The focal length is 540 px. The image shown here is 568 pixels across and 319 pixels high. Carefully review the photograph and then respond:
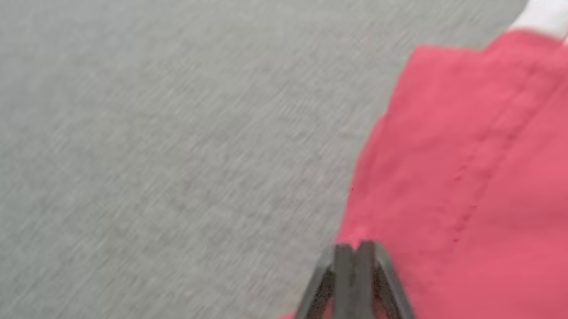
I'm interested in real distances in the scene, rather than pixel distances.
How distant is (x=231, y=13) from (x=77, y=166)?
0.10 meters

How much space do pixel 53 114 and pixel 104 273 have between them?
9.5 cm

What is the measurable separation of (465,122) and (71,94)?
0.16 metres

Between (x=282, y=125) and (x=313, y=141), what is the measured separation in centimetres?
1.5

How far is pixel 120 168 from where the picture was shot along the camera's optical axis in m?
0.18

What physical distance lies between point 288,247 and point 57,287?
67mm

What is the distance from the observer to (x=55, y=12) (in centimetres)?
30.8

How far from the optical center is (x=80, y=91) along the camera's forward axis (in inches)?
9.13

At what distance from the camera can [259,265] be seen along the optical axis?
0.14 m

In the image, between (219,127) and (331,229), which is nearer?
(331,229)

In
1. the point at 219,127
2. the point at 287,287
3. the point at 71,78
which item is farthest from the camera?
the point at 71,78

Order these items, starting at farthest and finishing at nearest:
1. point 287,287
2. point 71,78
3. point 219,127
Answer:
point 71,78 > point 219,127 > point 287,287

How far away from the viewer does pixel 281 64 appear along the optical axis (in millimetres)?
205

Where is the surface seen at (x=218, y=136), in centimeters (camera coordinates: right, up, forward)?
(-2.1, 0.7, 18.3)

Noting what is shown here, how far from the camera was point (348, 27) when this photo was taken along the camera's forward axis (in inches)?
8.44

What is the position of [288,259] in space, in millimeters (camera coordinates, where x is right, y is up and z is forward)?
(1, -26, 137)

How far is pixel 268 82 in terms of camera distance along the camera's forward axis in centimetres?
19.8

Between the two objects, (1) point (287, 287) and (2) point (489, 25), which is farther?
(2) point (489, 25)

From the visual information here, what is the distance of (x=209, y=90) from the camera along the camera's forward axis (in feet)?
0.67

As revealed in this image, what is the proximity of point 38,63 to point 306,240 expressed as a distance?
0.18 meters

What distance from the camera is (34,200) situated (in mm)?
187

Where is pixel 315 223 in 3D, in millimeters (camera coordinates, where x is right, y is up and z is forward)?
(8, -17, 143)

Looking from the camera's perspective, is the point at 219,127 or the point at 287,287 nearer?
the point at 287,287
